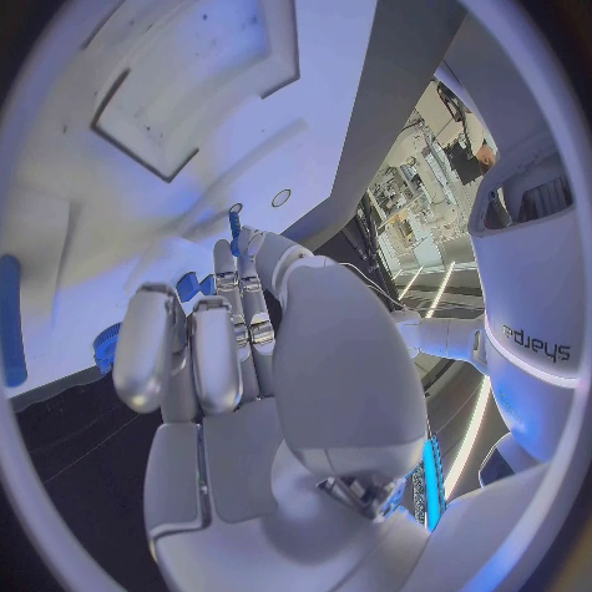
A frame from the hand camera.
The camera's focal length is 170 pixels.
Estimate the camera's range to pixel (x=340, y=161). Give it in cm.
17.3 cm
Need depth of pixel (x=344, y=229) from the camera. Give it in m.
0.694 m
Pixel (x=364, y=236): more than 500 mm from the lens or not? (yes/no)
yes
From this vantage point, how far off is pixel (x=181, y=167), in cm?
5.0 cm
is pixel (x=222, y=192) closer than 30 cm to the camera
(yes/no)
yes
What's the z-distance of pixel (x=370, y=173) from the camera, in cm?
27.9 cm
